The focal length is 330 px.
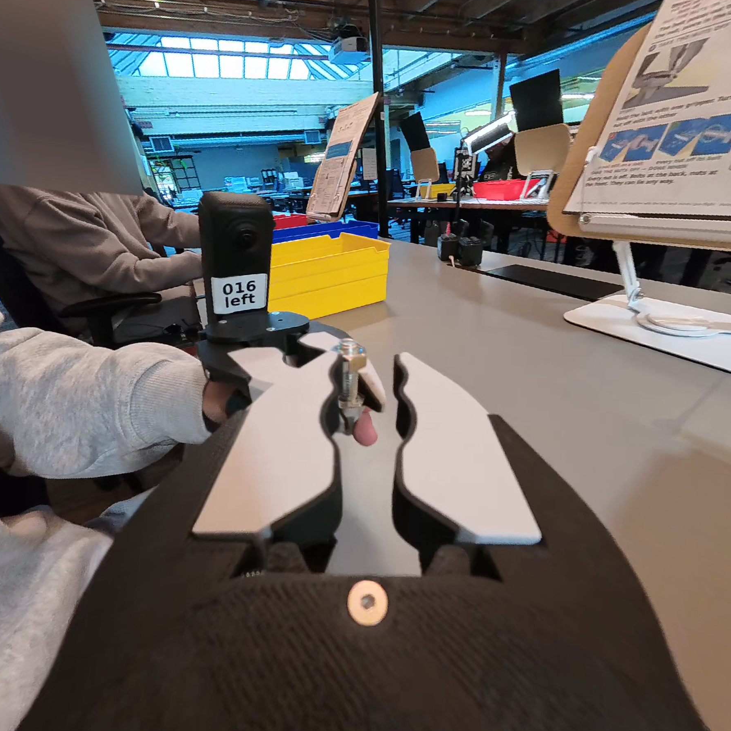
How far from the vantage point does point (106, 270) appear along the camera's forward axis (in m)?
0.872

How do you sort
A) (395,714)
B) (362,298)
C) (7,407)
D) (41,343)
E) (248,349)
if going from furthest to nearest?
(362,298), (41,343), (7,407), (248,349), (395,714)

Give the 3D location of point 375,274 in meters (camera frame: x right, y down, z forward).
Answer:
(0.019, -0.159, 0.587)

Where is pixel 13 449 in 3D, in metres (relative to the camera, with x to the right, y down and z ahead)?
(-0.319, 0.077, 0.303)

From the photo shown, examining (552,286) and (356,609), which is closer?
(356,609)

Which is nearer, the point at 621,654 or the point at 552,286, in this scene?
the point at 621,654

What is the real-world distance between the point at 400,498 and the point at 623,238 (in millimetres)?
466

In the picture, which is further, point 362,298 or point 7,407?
point 362,298

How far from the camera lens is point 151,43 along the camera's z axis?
203.13 inches

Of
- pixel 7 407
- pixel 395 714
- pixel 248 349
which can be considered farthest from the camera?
pixel 7 407

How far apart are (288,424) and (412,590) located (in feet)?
0.170

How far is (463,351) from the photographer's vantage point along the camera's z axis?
0.435 meters

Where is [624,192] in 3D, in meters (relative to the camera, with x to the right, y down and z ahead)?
(0.299, -0.198, 0.382)

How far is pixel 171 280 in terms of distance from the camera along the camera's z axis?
0.971 meters

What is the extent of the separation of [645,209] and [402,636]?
0.486m

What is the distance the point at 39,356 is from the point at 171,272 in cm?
75.8

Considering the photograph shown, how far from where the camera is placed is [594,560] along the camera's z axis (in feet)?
0.193

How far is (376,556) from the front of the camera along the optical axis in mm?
207

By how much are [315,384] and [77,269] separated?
3.434ft

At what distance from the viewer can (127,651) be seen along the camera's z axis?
0.155 feet

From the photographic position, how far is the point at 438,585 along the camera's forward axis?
52 mm

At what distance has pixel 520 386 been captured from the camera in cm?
35.4

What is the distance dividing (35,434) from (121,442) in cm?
6.9
